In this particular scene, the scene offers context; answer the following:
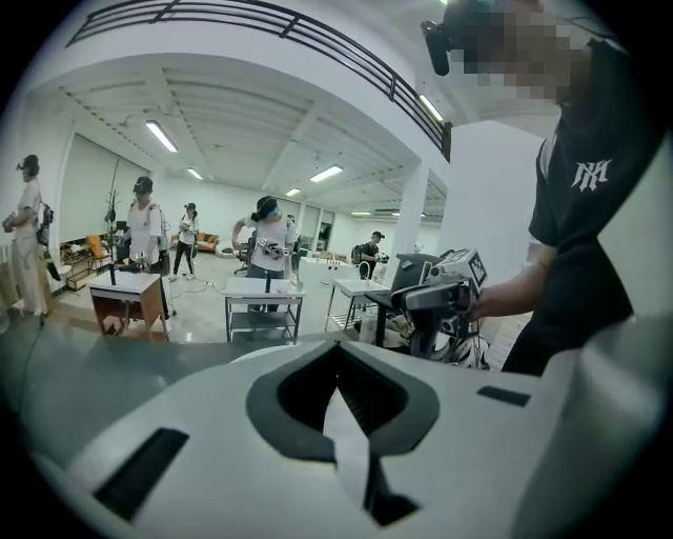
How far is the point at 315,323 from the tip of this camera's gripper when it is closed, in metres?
2.37

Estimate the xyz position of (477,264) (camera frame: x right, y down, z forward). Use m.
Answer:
(0.271, -0.005, 0.242)

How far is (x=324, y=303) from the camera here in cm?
310.6

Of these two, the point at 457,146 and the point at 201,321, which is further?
the point at 457,146

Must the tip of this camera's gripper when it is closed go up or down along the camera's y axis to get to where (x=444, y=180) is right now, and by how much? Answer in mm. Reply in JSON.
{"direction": "up", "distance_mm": 1528}

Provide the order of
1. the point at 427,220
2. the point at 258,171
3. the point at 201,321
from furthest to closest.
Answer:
the point at 427,220 > the point at 258,171 > the point at 201,321

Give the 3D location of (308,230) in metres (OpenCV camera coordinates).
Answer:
(-0.902, -1.263, 5.233)

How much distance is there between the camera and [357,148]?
2.23 m

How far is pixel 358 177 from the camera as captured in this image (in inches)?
132.72

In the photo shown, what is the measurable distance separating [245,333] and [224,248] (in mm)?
4422

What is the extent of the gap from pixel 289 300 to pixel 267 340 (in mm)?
486

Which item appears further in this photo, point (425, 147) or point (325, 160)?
point (325, 160)

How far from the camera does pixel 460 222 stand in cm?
211.2

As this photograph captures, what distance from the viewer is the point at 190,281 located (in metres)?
2.50

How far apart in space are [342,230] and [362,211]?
3.091 ft

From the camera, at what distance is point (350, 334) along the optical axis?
5.884 feet

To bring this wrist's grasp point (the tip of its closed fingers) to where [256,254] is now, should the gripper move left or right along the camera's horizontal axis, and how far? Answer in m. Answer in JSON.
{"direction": "left", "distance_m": 0.842}

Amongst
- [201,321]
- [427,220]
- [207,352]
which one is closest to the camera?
[207,352]

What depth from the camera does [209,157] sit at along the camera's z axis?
2747mm

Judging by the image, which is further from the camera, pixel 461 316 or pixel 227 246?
pixel 227 246

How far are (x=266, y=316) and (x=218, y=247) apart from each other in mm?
4569

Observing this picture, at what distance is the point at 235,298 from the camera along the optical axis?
1.14m

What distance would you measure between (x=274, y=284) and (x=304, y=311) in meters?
1.29

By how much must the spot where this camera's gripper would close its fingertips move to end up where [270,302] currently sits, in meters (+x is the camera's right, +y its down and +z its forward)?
(-0.566, 0.252, 1.190)

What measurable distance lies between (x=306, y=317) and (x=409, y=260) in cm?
177.6

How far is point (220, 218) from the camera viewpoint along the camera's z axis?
4523 mm

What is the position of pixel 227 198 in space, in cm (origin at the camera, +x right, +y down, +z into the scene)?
(-359.6, -230.7, 447.2)
